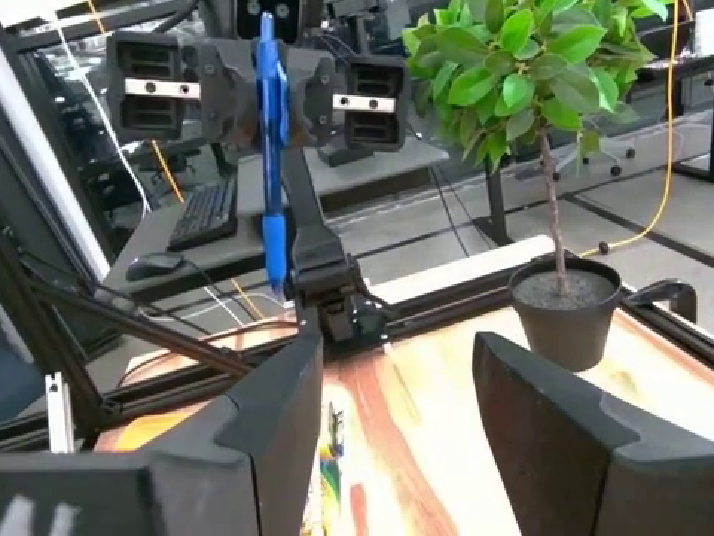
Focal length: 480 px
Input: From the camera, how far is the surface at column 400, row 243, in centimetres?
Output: 319 centimetres.
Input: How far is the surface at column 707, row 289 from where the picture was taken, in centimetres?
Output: 203 centimetres.
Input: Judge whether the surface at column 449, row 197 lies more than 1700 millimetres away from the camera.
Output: Yes.
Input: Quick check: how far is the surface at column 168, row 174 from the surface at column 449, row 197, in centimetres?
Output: 211 centimetres.
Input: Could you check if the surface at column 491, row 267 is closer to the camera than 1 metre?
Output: Yes.
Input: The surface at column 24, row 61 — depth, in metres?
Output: 3.27 metres.
